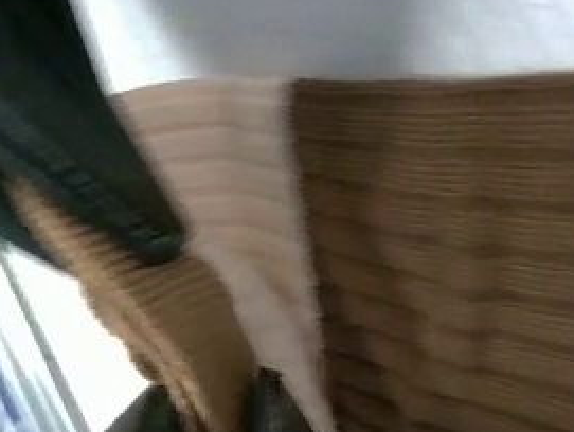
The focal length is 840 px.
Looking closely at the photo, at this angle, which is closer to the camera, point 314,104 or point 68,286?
point 314,104

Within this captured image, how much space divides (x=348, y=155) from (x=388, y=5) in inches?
0.95

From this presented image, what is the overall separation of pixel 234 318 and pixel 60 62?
53 millimetres

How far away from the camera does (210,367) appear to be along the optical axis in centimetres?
14.1

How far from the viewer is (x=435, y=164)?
122 mm

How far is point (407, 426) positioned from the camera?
5.52 inches

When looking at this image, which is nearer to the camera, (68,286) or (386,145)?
(386,145)

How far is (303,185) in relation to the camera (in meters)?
0.146

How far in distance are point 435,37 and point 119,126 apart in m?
0.055

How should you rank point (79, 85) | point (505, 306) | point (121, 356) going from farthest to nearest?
point (121, 356)
point (79, 85)
point (505, 306)

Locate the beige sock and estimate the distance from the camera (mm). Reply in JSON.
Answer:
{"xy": [464, 297], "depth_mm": 123}

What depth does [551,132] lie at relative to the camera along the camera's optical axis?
10.7 cm

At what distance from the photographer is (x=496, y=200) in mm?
114

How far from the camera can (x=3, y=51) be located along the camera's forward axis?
4.84 inches

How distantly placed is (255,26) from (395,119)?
0.127 feet

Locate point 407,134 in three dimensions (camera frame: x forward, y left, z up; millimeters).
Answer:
(125, -18, 12)

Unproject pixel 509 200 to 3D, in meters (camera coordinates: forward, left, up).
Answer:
(0.113, -0.029, 0.002)

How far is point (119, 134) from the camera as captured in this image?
14.1cm
